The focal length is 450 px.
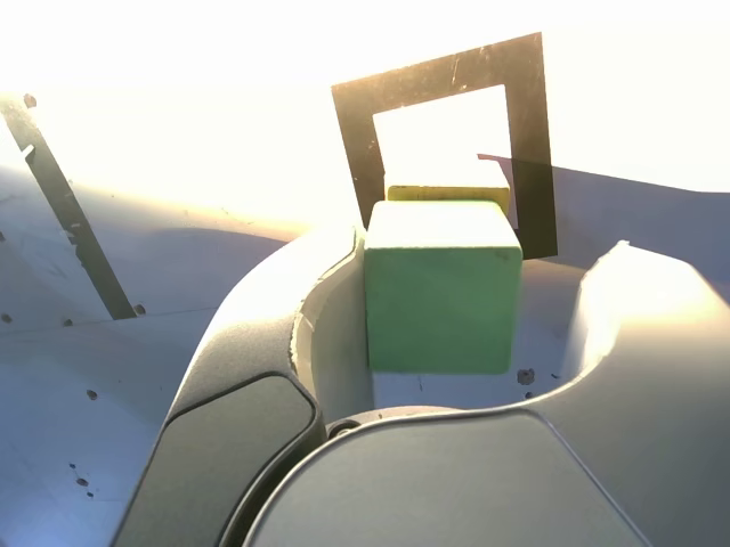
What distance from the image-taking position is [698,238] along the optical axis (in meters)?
0.213

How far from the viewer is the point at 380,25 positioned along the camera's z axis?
0.648 feet

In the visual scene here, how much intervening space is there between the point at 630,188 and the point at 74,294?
33.9cm

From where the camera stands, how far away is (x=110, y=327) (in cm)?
30.8

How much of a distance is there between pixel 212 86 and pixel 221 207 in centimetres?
6.4

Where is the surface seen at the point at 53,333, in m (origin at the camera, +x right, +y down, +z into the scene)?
(-0.225, 0.043, 0.321)

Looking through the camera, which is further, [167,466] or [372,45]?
[372,45]

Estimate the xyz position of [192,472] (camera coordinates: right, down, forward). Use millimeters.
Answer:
(-23, 27, 60)

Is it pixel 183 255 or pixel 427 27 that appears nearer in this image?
pixel 427 27

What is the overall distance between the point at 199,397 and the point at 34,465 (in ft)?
1.490

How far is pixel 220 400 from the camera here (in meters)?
0.070

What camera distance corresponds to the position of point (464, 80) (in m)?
0.201

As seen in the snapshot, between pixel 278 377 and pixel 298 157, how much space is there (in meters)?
0.177

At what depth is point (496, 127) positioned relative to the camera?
8.14 inches

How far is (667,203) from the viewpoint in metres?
0.208

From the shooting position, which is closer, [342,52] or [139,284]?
[342,52]

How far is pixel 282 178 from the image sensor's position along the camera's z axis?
0.776ft
